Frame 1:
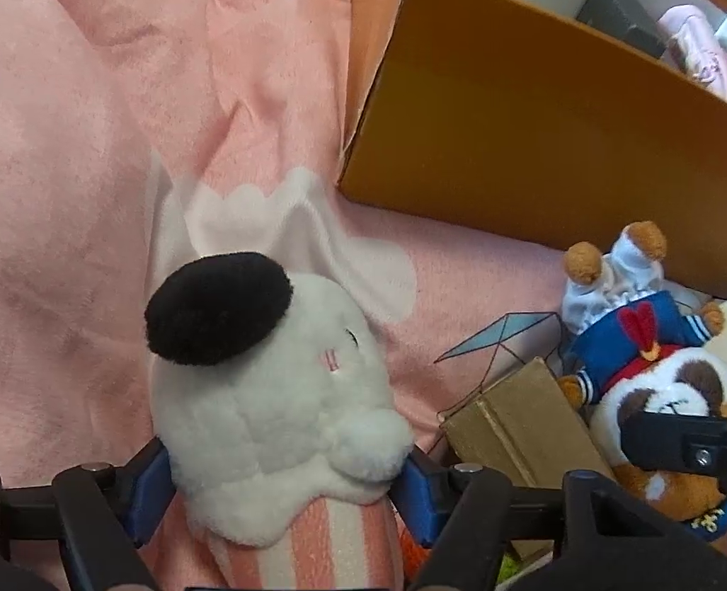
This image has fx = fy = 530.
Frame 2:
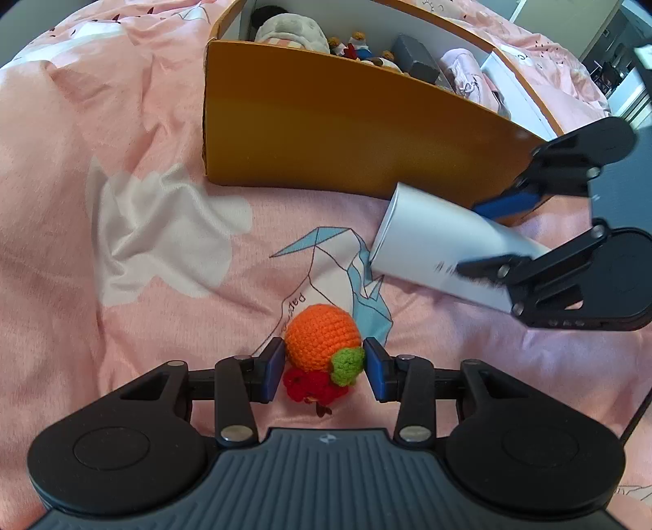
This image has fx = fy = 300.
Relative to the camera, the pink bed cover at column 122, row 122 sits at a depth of 171 mm.
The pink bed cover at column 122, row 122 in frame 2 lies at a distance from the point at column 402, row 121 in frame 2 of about 201 mm.
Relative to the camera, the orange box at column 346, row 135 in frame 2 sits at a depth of 171 mm.
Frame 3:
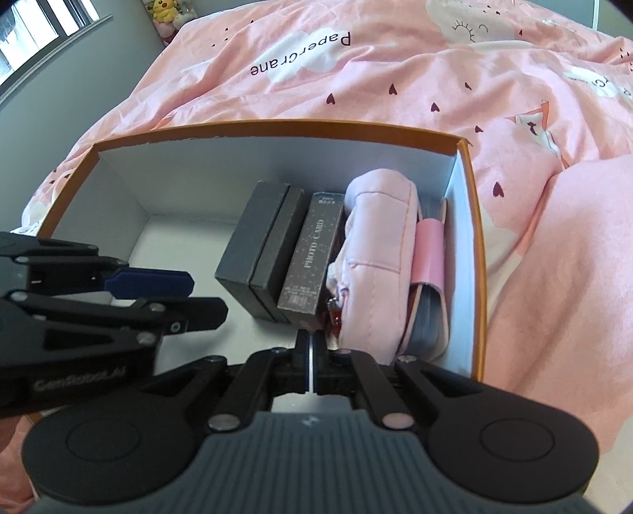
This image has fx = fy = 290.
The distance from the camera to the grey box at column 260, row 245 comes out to 173 mm.
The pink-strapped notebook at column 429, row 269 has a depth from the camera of 144 mm.
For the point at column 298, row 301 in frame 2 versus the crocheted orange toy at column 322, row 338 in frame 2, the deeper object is the point at column 298, row 301 in frame 2.
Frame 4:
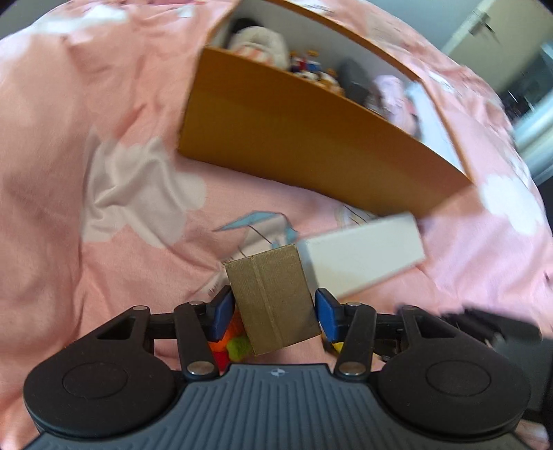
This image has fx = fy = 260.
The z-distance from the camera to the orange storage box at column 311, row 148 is 205 mm.
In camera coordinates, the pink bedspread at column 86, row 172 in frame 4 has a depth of 164 mm.
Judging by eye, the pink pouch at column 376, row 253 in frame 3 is 146 mm from the camera.
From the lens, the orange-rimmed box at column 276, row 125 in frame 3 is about 162 mm away.
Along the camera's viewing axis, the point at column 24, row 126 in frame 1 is 134 mm out.
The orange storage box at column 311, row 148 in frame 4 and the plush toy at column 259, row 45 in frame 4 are 162 mm apart.
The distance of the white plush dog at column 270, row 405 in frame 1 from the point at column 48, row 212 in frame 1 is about 84 mm.
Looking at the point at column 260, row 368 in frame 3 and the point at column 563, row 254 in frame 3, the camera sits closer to the point at column 260, row 368 in frame 3.
